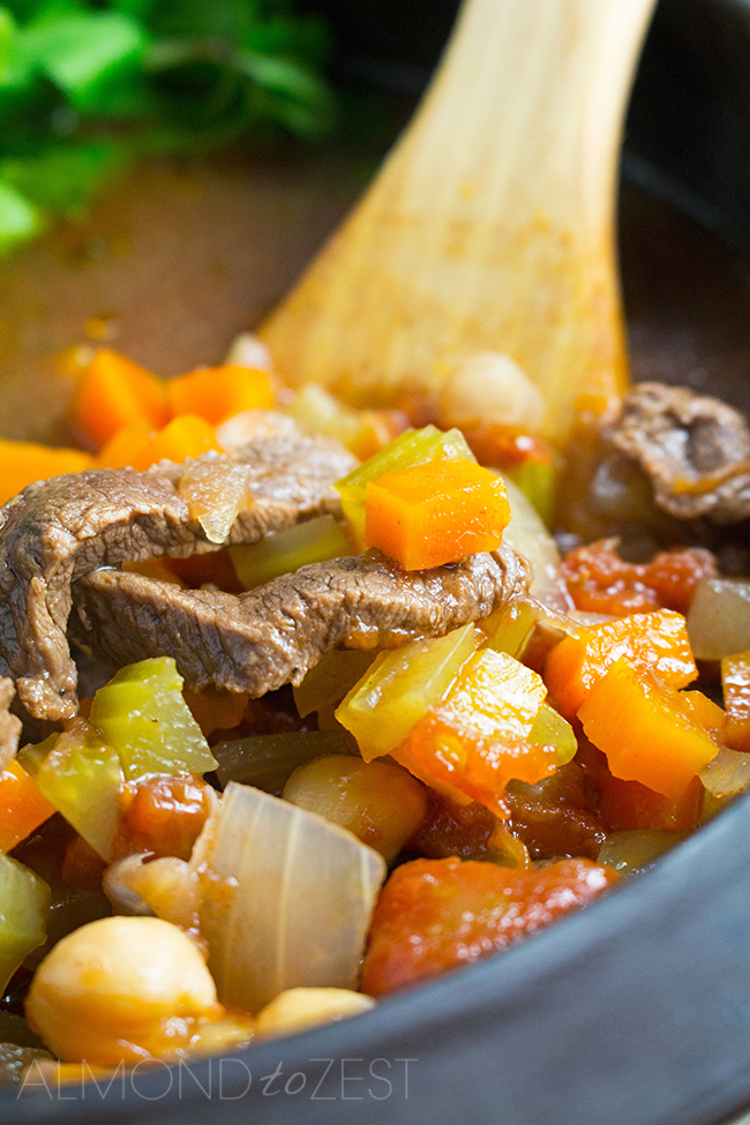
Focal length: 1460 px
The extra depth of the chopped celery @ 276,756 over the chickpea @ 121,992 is 2.0 cm.
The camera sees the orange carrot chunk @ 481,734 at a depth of 11.4 cm.
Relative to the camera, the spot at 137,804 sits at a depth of 11.2 cm.
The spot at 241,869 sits 11.0 cm from the camera.
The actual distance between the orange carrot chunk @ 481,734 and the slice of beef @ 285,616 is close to 1.9 cm.
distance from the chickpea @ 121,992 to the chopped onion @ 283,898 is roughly 1.4 cm
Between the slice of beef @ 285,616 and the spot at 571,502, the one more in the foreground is the slice of beef @ 285,616.
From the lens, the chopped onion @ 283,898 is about 10.8 cm away.
